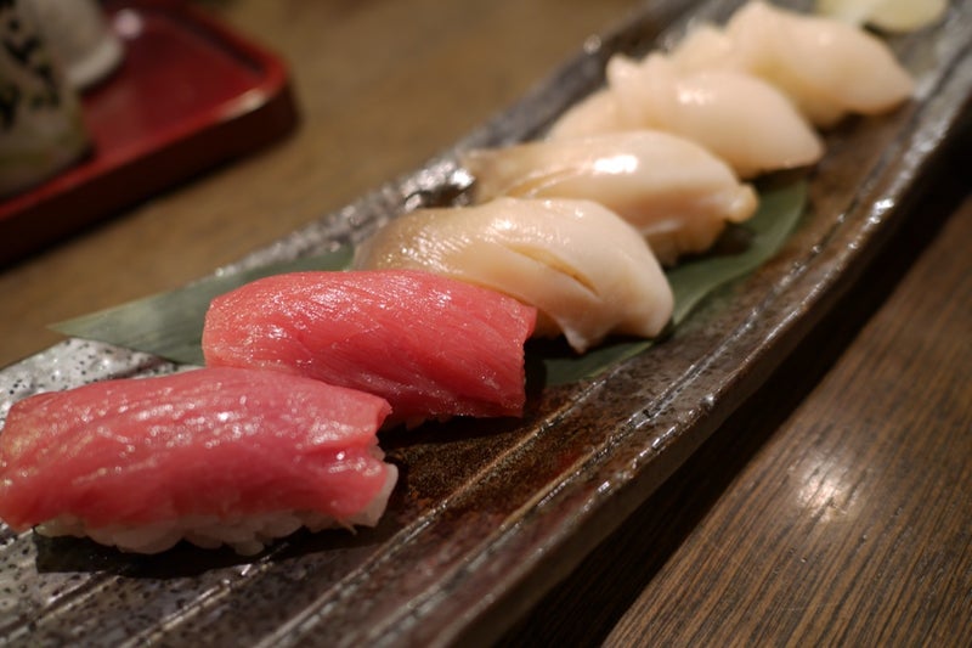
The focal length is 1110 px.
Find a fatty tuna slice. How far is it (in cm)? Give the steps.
Pixel: (380, 338)
Edges: (208, 314), (521, 358)
Span in the image = √((521 - 208)² + (358 - 314)²) = 316 px
Real span ≈ 6.3 cm
Distance = focal length · real span / span in the image = 1110 · 6.3 / 316 = 22.1 cm
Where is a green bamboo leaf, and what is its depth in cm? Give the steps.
Pixel: (180, 311)
Edges: (54, 328), (350, 255)
Span in the image = √((350 - 54)² + (328 - 255)²) = 305 px
Real span ≈ 6.7 cm
Distance = focal length · real span / span in the image = 1110 · 6.7 / 305 = 24.4 cm
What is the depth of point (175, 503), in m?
0.197
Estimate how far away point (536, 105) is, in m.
0.312
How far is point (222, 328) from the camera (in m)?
0.217
